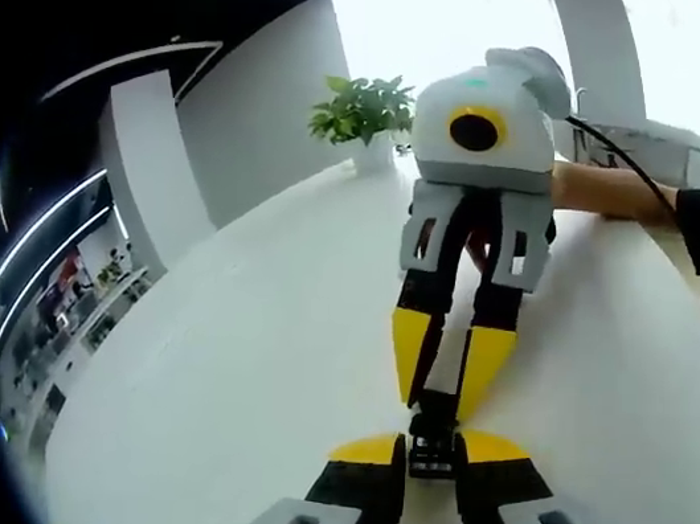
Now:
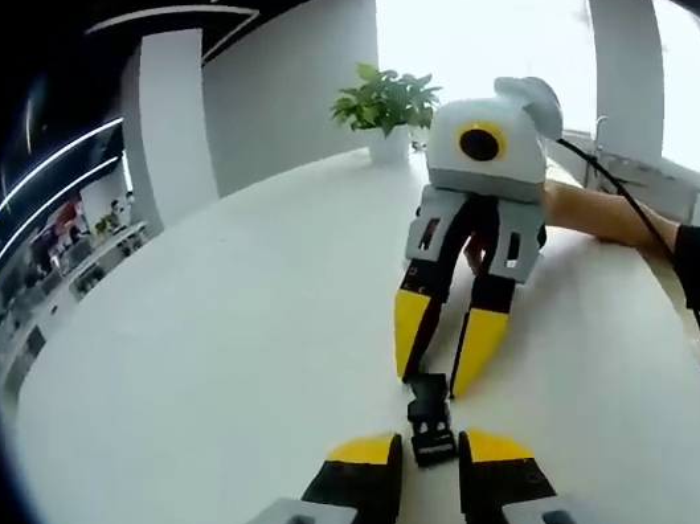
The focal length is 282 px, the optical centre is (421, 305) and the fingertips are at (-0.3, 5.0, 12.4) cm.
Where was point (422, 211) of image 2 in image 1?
[416, 209]
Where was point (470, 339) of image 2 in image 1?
[472, 362]
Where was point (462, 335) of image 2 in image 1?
[464, 358]
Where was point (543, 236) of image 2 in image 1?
[552, 232]
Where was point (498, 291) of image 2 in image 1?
[503, 304]
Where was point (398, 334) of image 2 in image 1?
[399, 361]
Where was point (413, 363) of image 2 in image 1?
[416, 388]
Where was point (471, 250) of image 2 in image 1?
[474, 245]
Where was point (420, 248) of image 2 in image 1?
[416, 255]
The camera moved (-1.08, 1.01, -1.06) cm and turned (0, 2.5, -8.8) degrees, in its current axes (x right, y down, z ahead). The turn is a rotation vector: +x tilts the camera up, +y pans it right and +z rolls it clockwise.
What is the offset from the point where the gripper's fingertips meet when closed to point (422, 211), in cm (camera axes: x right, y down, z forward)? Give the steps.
Same point in image 1: (416, 209)
Lens distortion: small
Without the rotation = (416, 209) rotated by (0, -2.5, 8.8) degrees = (418, 208)
Shift in x = 418 − 422 = -4 px, too small to triangulate
Depth by eye ≈ 17.7 cm
Right of the camera ≈ 0.1 cm
Down from the camera ≈ -6.2 cm
From the fingertips = (right, down, depth) − fingertips = (0.1, -6.2, 17.7) − (-0.3, 5.0, 12.4) = (0.4, -11.2, 5.3) cm
Would the fingertips close on that exact spot? no
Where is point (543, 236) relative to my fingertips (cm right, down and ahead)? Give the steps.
Same point in image 1: (552, 232)
Lens distortion: too large to triangulate
Depth by eye ≈ 16.8 cm
Right of the camera ≈ 8.0 cm
Down from the camera ≈ -4.5 cm
From the fingertips = (right, down, depth) − fingertips = (8.0, -4.5, 16.8) − (-0.3, 5.0, 12.4) = (8.3, -9.5, 4.4) cm
Would the fingertips close on that exact spot? no
